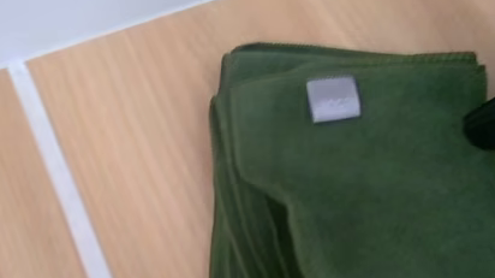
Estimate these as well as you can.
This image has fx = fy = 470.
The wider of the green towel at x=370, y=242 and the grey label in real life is the green towel.
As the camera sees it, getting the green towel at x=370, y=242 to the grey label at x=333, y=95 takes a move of 2 cm left, 9 cm up and 2 cm forward.
